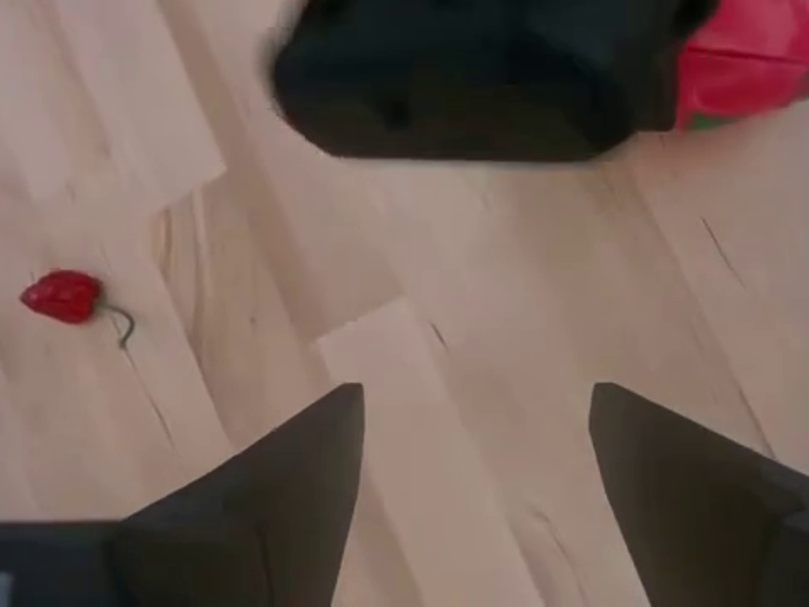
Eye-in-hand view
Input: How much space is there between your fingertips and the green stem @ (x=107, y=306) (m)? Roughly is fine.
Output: 0.20 metres
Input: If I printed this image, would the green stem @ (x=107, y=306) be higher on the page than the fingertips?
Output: yes
